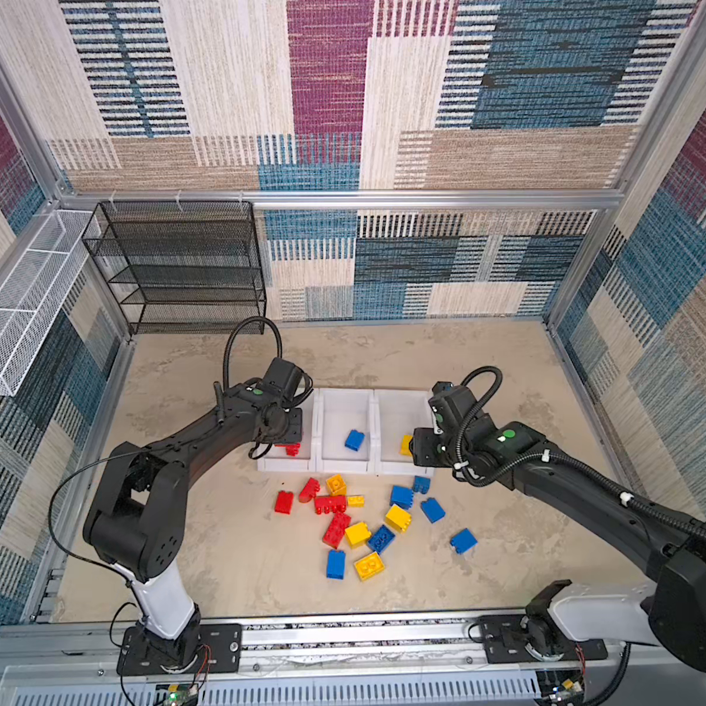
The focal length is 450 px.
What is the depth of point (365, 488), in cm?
91.6
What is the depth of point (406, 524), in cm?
86.3
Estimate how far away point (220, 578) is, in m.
0.822
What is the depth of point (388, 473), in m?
0.928
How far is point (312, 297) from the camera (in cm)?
120.6
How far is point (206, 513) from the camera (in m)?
0.903
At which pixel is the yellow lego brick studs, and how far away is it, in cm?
(337, 486), 89.4 cm
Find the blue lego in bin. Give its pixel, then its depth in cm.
(355, 439), 99.7 cm
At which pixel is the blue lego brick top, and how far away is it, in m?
(420, 485), 0.907 m
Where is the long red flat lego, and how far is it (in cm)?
(338, 503), 88.0 cm
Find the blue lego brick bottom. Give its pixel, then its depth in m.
(382, 536), 0.853 m
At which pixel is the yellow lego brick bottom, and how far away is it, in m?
(356, 535), 0.847 m
